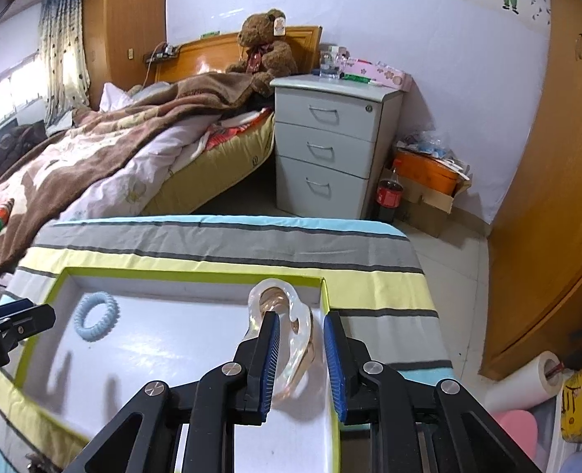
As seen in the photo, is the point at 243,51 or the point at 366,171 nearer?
the point at 366,171

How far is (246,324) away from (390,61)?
48.63 inches

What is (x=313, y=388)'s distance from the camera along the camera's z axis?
157 mm

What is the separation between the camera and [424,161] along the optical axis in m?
0.90

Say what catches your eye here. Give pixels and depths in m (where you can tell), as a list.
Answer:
- wooden wardrobe (571, 185)
- hair tie (96, 310)
- tray (177, 272): 0.198 m
- cola bottle (389, 197): 0.929 m
- orange box (426, 177): 0.923 m

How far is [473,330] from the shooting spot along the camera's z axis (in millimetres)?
688

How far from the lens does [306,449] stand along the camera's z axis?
12.3 cm

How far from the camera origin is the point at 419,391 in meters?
0.06

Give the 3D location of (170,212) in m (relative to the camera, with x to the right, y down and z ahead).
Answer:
(-0.358, -0.076, 0.696)

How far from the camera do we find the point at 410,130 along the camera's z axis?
3.421ft

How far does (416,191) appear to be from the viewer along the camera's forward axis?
944mm

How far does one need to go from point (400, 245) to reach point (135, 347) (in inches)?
11.30

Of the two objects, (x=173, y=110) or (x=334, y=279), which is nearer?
(x=334, y=279)

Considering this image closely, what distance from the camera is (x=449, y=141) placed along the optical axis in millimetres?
960

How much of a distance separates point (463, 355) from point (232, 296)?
80.8cm

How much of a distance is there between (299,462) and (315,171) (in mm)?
916

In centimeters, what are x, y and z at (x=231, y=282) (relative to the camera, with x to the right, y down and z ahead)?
(-4.9, 3.6, 20.1)

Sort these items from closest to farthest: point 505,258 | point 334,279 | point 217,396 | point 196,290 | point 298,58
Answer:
point 217,396, point 196,290, point 334,279, point 505,258, point 298,58
